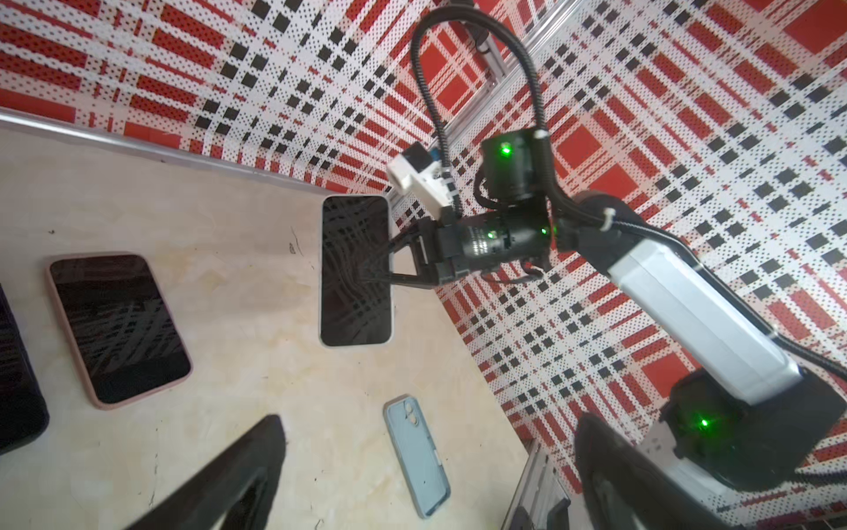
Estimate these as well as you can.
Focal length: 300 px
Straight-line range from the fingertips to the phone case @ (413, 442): 0.43 m.
